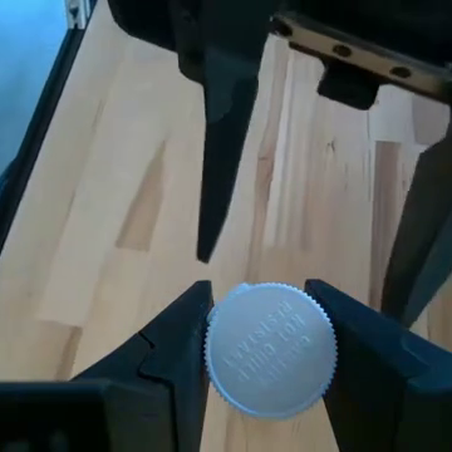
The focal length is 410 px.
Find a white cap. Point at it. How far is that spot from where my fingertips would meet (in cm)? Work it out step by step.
Where the fingertips would meet: at (266, 296), depth ≈ 10.9 cm
White cap: at (270, 343), depth ≈ 8.4 cm
Ahead = object depth - fingertip depth = 8.4 - 10.9 = -2.5 cm
Right of the fingertips ≈ -0.2 cm
Down from the fingertips ≈ 0.5 cm
Distance = √(ahead² + right² + down²) = √((-2.5)² + (-0.2)² + 0.5²) = 2.6 cm
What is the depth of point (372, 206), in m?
0.345
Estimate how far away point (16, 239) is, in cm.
36.4
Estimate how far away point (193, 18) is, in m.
0.120
